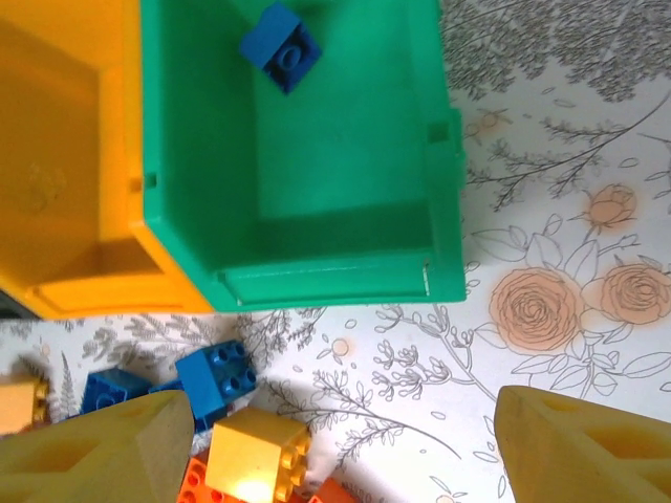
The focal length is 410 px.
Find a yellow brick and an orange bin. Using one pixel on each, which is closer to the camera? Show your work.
Yellow brick: at (257, 463), depth ~ 19.4 cm
Orange bin: at (80, 254), depth ~ 25.6 cm
Depths: 19.4 < 25.6
Closer to the camera: yellow brick
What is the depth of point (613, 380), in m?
0.176
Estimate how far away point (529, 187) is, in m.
0.191
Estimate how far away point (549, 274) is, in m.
0.187
